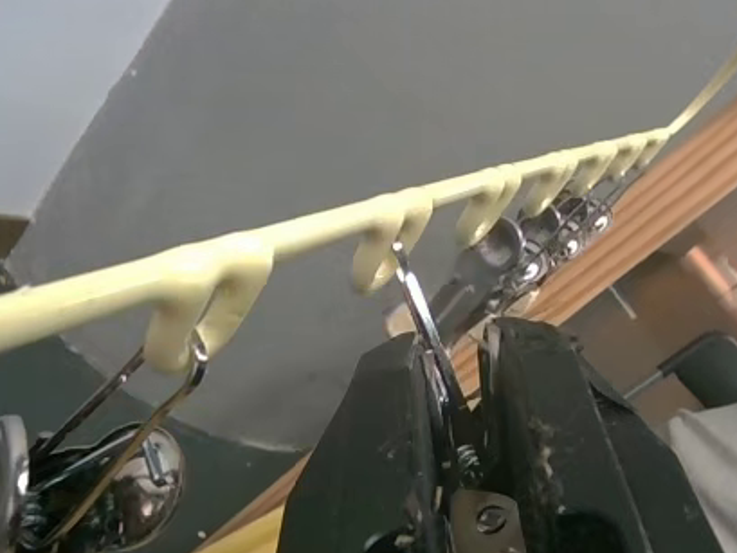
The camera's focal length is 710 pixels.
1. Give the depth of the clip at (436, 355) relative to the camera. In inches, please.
3.8 in
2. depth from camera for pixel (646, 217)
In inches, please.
17.7 in
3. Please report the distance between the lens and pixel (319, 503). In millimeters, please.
69 mm
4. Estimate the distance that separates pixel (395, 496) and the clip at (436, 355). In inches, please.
1.3 in
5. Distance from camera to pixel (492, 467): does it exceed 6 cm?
Yes
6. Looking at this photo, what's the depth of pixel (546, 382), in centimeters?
7.7 cm
